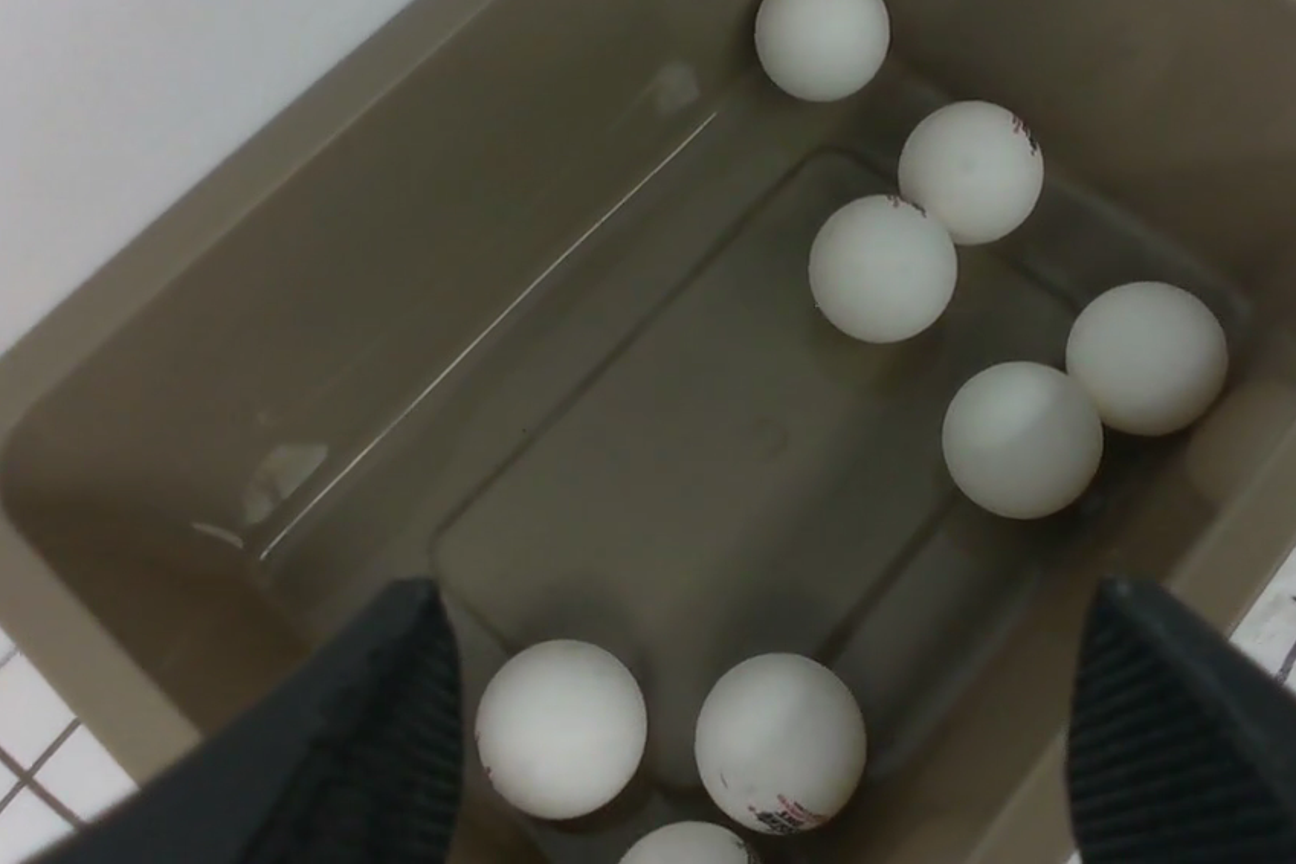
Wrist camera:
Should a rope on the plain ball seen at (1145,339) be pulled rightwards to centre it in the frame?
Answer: no
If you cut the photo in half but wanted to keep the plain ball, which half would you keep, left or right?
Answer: right
